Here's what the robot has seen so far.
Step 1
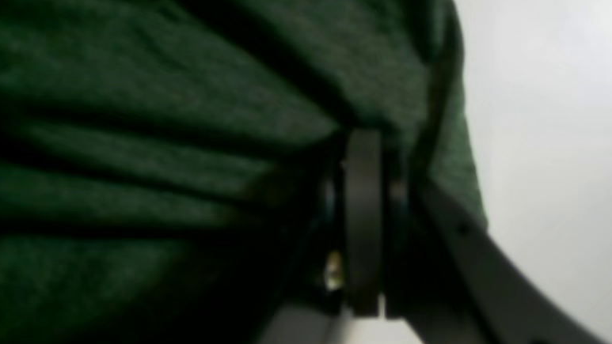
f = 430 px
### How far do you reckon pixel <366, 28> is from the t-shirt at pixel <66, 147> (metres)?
about 0.077 m

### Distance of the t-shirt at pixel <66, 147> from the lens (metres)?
about 0.114 m

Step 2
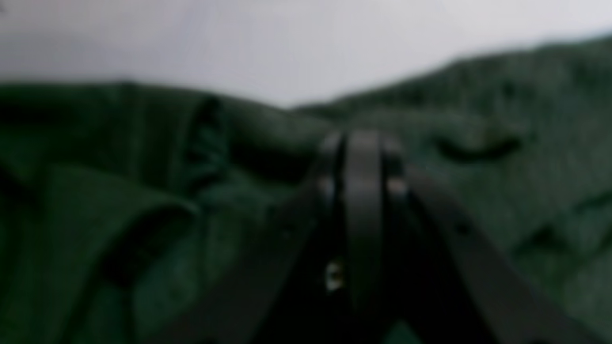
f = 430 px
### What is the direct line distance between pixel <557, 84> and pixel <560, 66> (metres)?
about 0.006 m

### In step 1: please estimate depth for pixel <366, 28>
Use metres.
about 0.108 m

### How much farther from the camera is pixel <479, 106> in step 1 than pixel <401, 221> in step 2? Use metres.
0.023 m

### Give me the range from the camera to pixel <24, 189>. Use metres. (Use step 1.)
about 0.115 m

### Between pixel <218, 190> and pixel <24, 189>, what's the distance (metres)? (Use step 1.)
about 0.044 m

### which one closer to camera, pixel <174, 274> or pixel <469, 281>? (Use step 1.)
pixel <469, 281>

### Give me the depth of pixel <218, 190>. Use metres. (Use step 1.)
about 0.114 m

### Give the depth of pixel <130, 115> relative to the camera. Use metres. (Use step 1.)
about 0.113 m

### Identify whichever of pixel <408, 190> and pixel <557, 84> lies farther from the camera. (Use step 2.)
pixel <557, 84>

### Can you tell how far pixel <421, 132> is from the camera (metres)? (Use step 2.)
about 0.119 m

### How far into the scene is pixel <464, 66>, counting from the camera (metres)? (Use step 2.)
about 0.126 m

